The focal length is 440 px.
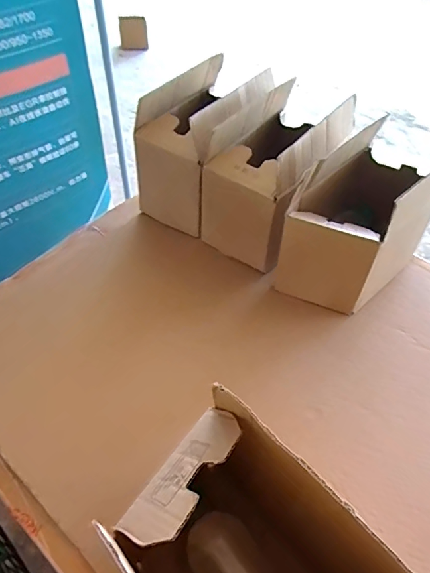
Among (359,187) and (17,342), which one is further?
(359,187)

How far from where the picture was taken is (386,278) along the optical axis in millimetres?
702

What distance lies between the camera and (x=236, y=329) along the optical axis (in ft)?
2.19

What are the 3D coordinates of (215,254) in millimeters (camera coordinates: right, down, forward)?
(1, -56, 753)

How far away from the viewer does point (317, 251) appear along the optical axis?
62.5 centimetres

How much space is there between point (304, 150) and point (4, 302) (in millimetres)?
496

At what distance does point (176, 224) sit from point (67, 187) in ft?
1.23

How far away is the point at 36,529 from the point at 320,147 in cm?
60.3

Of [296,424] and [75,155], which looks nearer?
[296,424]

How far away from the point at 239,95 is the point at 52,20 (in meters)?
0.39

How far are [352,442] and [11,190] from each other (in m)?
0.80

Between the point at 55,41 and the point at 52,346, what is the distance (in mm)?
575

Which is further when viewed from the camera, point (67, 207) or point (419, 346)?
point (67, 207)

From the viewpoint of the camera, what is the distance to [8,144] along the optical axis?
85.2 centimetres

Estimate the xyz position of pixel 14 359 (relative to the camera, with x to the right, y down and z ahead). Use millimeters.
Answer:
(-280, 103, 610)

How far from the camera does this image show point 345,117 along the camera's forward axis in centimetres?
66.9

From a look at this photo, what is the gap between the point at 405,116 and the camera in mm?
2505

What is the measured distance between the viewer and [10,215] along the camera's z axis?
0.95m

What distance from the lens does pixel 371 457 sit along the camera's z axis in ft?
1.76

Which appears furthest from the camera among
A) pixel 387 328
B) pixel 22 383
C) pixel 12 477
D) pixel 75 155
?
pixel 75 155

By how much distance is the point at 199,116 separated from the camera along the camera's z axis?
24.55 inches

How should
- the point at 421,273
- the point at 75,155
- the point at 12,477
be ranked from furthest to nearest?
the point at 75,155, the point at 421,273, the point at 12,477

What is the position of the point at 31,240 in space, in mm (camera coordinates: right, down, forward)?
(-431, -108, 1025)
